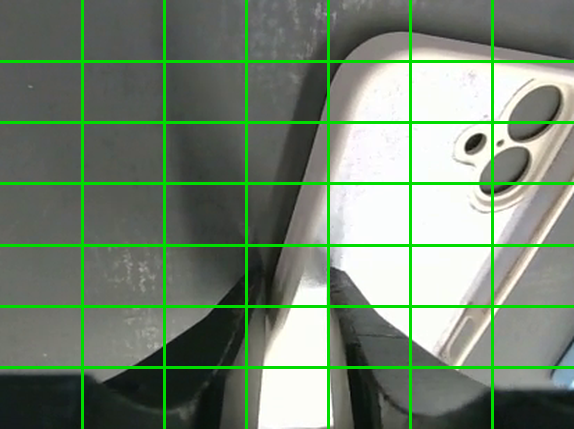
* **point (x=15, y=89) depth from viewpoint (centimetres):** 9.9
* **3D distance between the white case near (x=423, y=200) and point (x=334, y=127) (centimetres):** 3.9
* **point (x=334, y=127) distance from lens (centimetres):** 11.9
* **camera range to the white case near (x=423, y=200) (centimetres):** 14.4
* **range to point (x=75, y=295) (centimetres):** 13.3
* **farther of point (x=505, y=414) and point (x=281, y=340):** point (x=281, y=340)
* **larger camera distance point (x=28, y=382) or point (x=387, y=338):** point (x=387, y=338)
